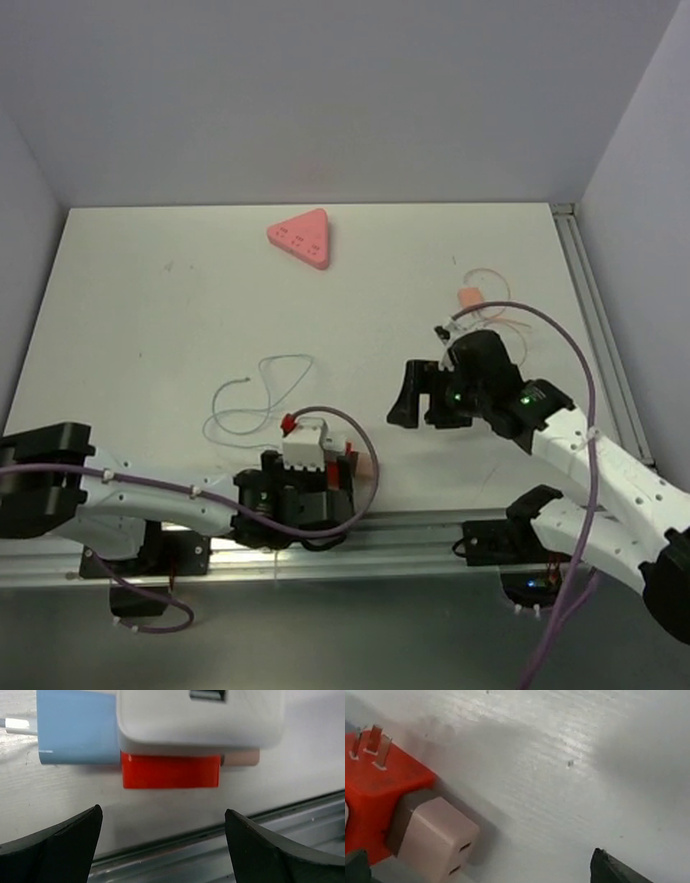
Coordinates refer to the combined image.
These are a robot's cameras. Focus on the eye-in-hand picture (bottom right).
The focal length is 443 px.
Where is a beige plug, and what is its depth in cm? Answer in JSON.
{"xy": [434, 844], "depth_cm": 24.5}
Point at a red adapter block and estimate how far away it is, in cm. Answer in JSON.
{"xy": [367, 792], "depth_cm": 23.1}
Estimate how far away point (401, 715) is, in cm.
27.7
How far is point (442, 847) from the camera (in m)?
0.24
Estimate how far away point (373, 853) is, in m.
0.26
